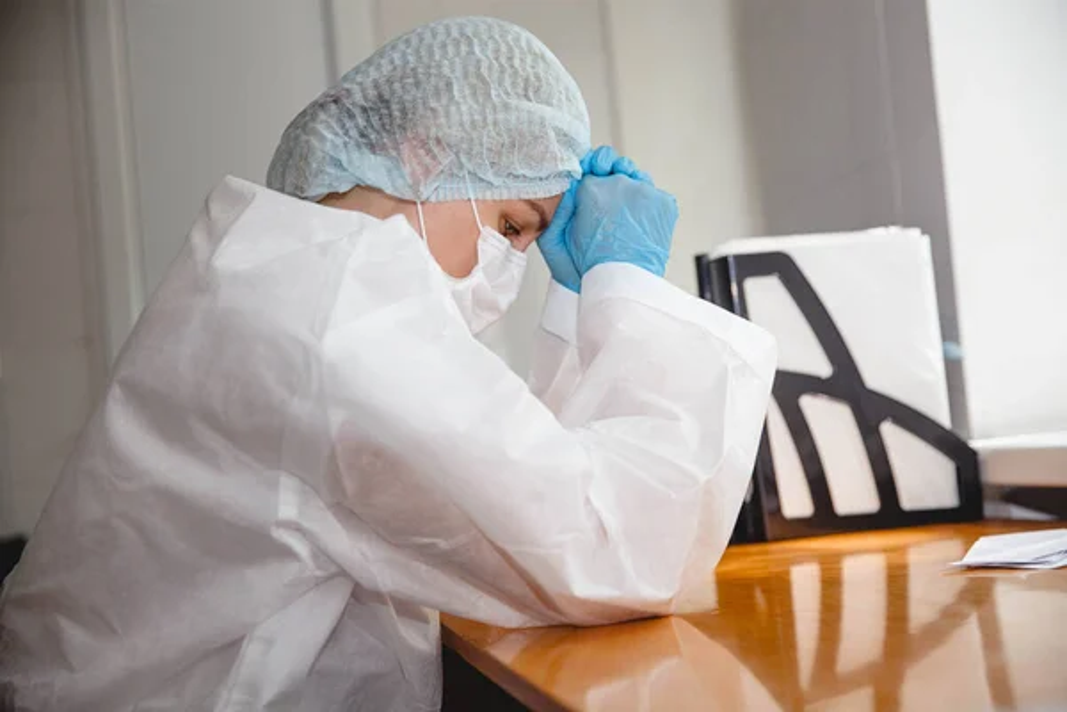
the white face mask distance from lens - 1.41 m.
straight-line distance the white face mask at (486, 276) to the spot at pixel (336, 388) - 0.32 m.
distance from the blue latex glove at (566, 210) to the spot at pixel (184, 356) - 0.42 m.
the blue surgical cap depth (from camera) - 1.37 m.
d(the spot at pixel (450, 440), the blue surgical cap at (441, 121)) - 0.34 m.
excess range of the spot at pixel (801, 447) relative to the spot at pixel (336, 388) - 0.47 m.
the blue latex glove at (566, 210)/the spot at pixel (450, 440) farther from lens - The blue latex glove at (566, 210).
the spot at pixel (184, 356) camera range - 1.16 m.
